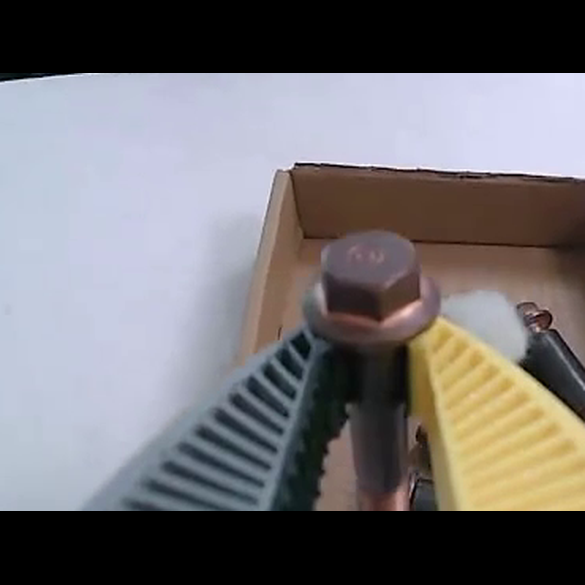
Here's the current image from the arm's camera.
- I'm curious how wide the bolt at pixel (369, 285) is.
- Around 1.6 cm across.
